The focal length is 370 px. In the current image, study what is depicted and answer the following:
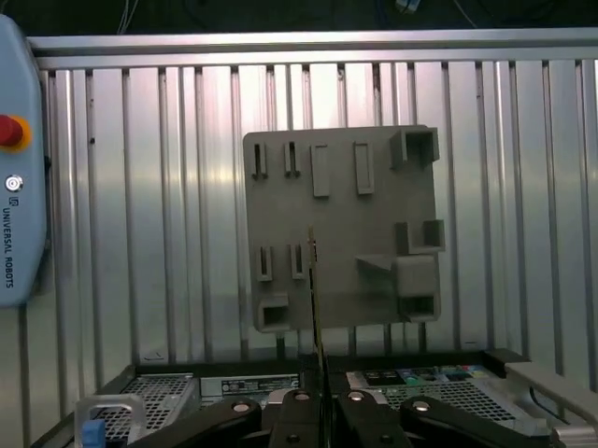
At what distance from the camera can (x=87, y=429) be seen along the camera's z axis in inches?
9.39

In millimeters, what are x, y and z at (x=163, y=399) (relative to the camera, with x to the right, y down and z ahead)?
(-122, 155, 336)

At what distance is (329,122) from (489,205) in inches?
8.03

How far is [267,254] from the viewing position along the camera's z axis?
0.38 meters

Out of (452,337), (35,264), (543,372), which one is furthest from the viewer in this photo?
(452,337)

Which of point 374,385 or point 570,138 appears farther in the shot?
point 570,138

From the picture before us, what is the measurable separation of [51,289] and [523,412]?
1.525 ft

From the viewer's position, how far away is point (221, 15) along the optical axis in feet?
4.11

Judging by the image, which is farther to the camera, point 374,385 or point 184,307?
point 184,307

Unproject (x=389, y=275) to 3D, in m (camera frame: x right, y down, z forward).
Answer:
(0.072, 0.036, 0.290)

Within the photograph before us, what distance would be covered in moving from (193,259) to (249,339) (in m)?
0.11

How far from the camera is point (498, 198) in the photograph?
1.371 feet

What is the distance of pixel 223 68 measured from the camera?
16.13 inches

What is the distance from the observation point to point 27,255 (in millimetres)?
365

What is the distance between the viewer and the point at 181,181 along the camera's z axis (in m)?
0.41

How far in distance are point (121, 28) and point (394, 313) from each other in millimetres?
1339

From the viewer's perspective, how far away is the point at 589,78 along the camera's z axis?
1.392 feet
